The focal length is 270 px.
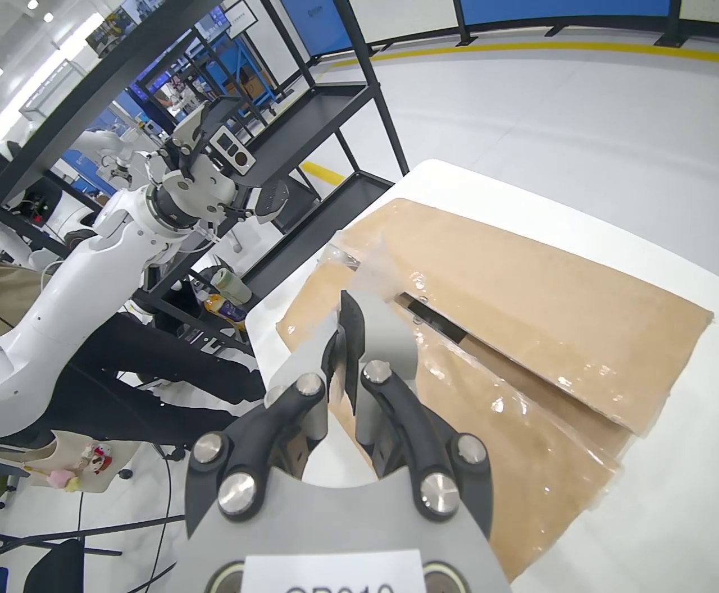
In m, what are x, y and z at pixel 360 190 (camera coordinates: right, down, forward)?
(0.032, -0.410, 1.055)

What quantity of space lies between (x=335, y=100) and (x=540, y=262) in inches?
31.06

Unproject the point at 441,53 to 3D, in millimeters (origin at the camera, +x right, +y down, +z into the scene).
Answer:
(791, -2137, 2243)

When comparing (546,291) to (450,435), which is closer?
(450,435)

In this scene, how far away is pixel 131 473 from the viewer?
52.57 inches

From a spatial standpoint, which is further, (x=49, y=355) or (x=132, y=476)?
(x=132, y=476)

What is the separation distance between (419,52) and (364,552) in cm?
344.5

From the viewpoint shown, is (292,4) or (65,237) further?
(292,4)

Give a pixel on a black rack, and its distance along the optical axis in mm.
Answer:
(313,117), 769 mm

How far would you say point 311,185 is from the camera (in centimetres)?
184.8

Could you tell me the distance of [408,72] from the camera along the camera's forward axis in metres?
2.336

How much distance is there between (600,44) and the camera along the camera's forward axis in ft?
4.718

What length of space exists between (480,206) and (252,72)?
3.717m

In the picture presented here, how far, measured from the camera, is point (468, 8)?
193.0 centimetres

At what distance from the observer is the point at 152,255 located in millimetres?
380

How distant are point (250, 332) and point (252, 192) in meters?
0.371

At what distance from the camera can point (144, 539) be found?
112.8 centimetres

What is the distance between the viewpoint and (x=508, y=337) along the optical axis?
0.198 m
